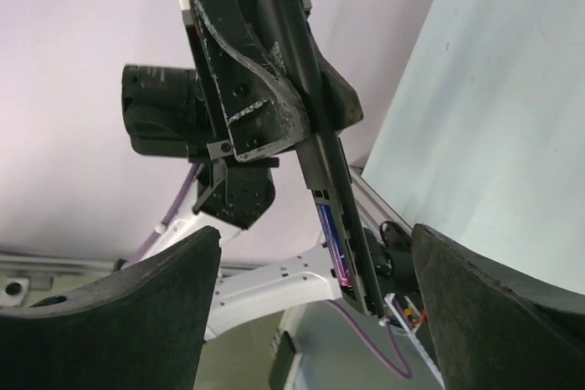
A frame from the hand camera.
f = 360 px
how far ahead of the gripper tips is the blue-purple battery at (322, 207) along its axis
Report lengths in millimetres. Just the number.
18

